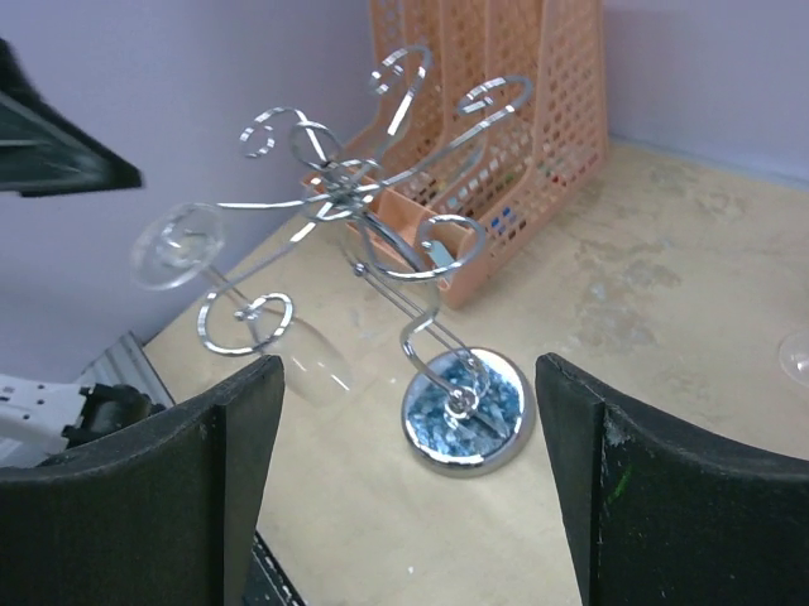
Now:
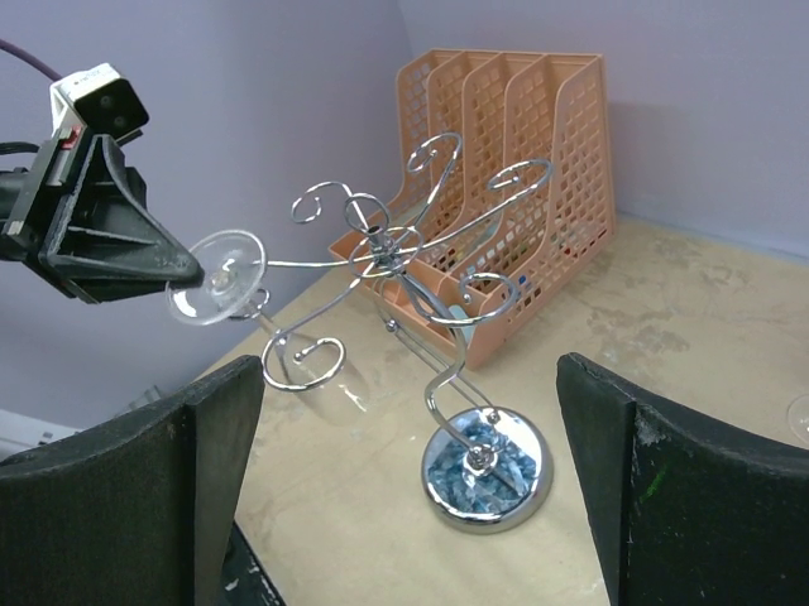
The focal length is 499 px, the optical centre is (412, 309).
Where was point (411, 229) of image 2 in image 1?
[371, 162]
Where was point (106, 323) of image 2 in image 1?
[68, 268]
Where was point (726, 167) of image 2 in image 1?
[731, 82]
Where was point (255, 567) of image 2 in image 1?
hidden
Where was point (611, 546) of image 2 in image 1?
on the gripper
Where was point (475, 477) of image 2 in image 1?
[457, 420]
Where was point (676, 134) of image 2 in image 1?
[678, 44]
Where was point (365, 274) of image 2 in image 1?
[322, 216]
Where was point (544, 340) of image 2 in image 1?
[529, 276]
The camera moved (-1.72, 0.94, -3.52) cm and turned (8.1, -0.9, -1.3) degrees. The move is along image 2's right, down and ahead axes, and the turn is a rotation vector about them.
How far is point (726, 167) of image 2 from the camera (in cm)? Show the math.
Match in image 1: (731, 82)
Lens distortion: small
Without the rotation = (731, 82) rotated by (-8.1, 0.9, 1.3) degrees = (730, 168)
Shift in x = 730 - 726 = 4 px, too small to triangulate
Estimated depth ≈ 63.9 cm
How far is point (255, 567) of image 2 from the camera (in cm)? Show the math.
Match in image 1: hidden, so can't triangulate
Estimated depth ≈ 56.6 cm
